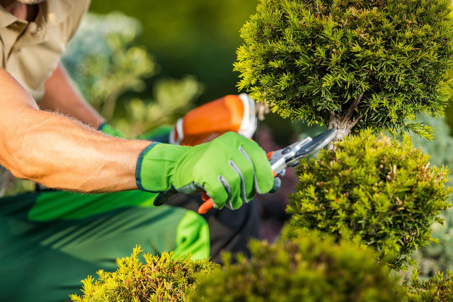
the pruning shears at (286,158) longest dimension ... 203 millimetres
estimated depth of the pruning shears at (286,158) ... 662 millimetres
